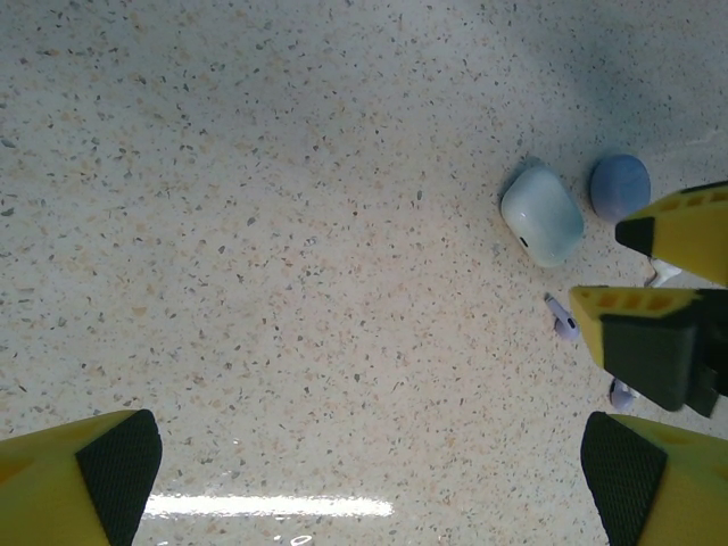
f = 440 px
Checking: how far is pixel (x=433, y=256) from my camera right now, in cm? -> 25 cm
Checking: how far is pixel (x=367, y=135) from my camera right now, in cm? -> 23 cm
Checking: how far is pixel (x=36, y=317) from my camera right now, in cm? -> 17 cm
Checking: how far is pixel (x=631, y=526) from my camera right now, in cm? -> 8 cm
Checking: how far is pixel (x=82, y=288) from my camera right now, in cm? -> 18 cm
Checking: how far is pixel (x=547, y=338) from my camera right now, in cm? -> 30 cm
